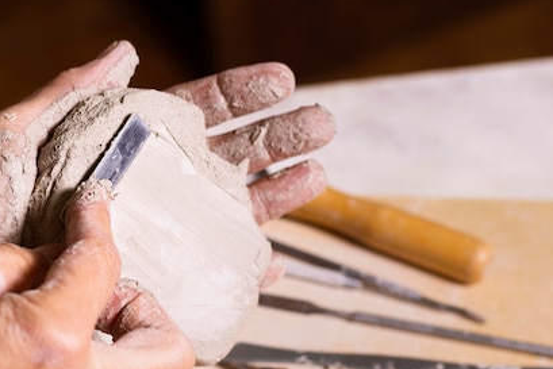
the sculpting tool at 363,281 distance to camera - 639 millimetres.
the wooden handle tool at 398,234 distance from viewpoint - 640 millimetres.
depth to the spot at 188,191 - 551 millimetres.
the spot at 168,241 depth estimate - 545 millimetres.
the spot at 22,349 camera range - 446 millimetres.
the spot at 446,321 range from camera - 632 millimetres.
